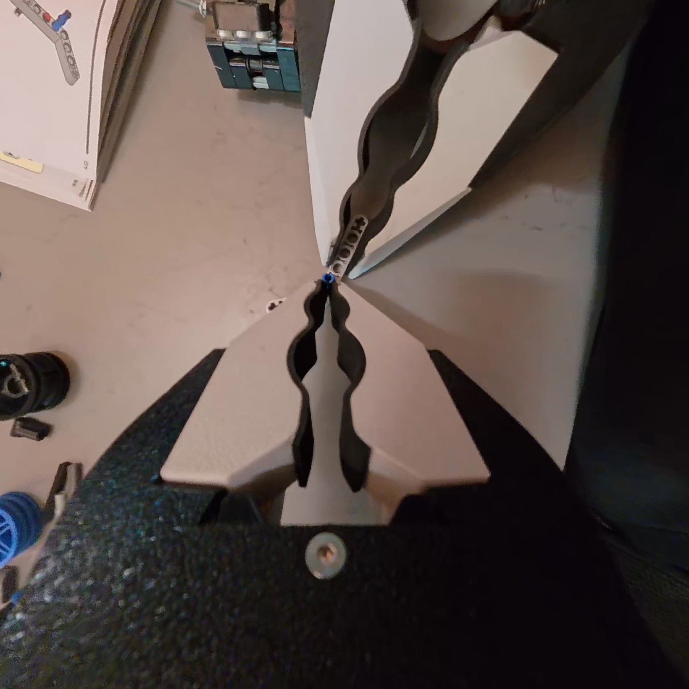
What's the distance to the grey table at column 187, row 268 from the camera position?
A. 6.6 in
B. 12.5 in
A. 6.6 in
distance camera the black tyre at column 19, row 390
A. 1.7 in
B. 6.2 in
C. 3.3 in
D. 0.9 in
B. 6.2 in
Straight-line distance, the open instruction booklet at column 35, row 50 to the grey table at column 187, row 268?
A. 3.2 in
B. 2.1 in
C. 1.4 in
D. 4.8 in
D. 4.8 in
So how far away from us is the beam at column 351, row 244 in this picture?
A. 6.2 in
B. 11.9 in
A. 6.2 in
